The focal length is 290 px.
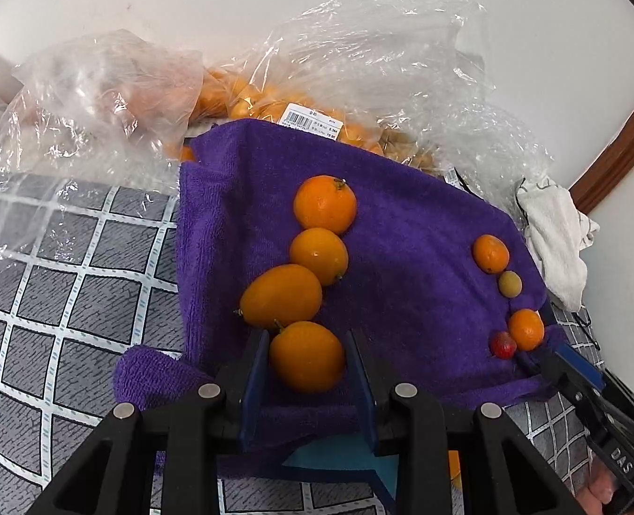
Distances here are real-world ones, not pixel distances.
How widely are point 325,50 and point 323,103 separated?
0.063 m

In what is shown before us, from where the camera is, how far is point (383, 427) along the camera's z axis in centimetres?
6.8

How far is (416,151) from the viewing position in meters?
0.293

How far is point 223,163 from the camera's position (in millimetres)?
164

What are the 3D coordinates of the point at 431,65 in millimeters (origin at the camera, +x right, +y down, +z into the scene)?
(141, -233, 273)

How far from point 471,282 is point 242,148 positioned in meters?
0.226

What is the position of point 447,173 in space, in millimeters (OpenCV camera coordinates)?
(150, -96, 297)

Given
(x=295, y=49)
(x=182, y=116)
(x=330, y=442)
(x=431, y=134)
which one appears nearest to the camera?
(x=330, y=442)

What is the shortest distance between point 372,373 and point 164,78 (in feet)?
0.865

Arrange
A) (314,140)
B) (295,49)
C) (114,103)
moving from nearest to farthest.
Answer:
(114,103), (314,140), (295,49)

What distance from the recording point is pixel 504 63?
10.73 inches

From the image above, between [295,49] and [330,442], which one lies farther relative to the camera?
[295,49]

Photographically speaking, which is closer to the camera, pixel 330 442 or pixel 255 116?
pixel 330 442

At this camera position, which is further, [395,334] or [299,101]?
[299,101]

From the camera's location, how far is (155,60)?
18.5 centimetres

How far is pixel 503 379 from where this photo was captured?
18.8 cm

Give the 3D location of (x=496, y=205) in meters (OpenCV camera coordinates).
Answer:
(0.273, -0.080, 0.373)

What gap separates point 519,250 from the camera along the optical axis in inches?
11.08

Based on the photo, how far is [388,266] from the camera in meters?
0.210

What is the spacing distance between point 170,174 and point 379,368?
168mm

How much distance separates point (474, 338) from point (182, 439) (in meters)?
0.218

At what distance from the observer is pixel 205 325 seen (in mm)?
105

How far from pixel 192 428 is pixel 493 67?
471 millimetres
